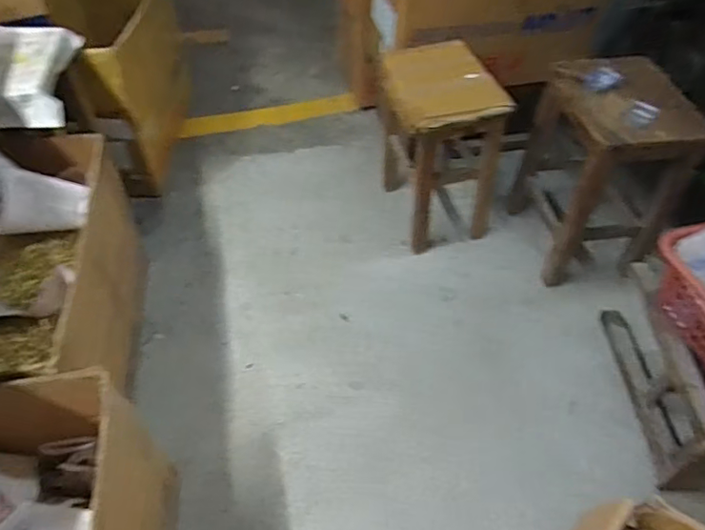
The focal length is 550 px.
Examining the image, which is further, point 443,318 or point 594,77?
point 443,318

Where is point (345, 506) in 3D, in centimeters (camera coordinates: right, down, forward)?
(-1.4, 48.4, 109.7)

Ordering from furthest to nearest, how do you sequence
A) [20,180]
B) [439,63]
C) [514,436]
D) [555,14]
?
[555,14] > [439,63] > [514,436] > [20,180]

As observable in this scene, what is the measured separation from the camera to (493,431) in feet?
4.062

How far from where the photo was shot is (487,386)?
52.20 inches

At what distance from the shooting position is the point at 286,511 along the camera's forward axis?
3.528ft

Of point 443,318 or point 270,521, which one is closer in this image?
point 270,521

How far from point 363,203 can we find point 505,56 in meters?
0.596

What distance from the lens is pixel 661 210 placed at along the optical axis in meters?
1.308

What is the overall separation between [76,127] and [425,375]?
1.108 m

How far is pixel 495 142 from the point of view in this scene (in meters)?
1.332

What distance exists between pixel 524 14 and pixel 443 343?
92.9 centimetres

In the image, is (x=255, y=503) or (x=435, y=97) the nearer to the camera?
(x=255, y=503)

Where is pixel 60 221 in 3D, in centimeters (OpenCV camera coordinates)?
(-58.2, -8.6, 109.0)

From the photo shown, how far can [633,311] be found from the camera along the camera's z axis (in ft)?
4.349

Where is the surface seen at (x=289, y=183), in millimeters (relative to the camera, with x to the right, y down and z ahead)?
(-202, -260, 1744)

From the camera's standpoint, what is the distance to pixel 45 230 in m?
1.079

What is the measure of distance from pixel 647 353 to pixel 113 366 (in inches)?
46.20

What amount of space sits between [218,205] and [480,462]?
1.027m

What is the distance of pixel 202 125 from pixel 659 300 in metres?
1.529

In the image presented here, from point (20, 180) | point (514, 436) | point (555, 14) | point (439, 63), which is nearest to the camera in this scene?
point (20, 180)

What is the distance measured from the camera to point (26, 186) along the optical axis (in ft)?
3.458

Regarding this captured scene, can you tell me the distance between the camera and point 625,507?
77.1 cm
